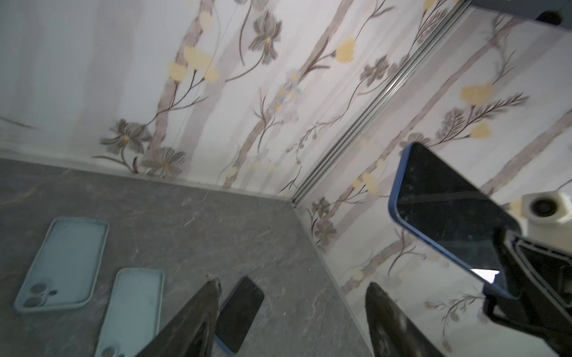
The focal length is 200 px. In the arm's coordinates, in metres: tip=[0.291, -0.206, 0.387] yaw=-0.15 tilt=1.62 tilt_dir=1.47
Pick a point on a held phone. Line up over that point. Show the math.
Held phone: at (448, 210)
Spot straight below the gripper: below the image
Gap right in the image ~ 0.102 m
Gap up in the image ~ 0.071 m
Image right, in the arm's axes = (cos(yaw), sin(yaw)) = (cos(-0.15), sin(-0.15)) = (0.989, -0.149)
Image up, in the arm's axes = (-sin(yaw), cos(yaw)) = (0.149, 0.989)
Move = gap right * image right + gap up * image up = 0.102 * (0.989, -0.149) + 0.071 * (0.149, 0.989) = (0.111, 0.055) m
New position = tip + move = (0.291, -0.206) + (0.111, 0.055) = (0.402, -0.151) m
Distance to move = sqrt(0.111**2 + 0.055**2) = 0.124 m
Already lined up (within 0.02 m)? 0.124 >= 0.02, so no
